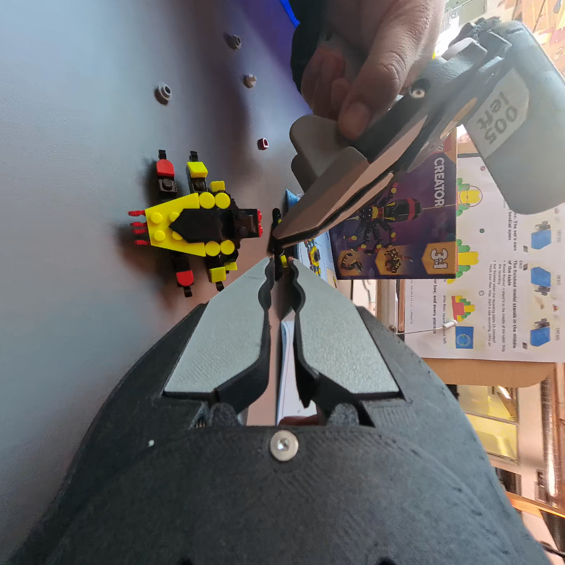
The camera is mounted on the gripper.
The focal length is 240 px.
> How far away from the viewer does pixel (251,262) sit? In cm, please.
18.9 centimeters
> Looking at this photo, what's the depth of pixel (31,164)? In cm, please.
8.7 centimeters
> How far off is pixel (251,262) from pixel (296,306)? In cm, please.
9.2 centimeters
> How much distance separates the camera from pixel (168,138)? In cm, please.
13.1 centimeters
